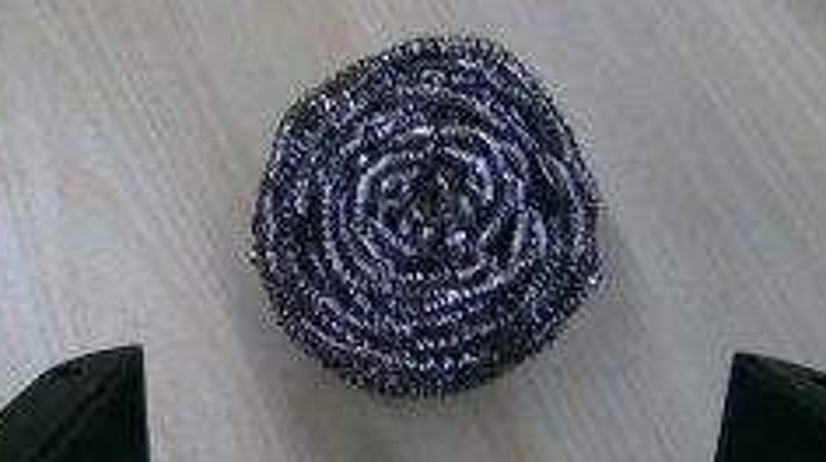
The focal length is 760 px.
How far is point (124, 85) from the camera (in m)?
0.164
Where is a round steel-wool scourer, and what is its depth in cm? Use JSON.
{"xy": [425, 215], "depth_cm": 11.7}
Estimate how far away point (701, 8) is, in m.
0.161
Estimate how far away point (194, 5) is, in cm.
16.6
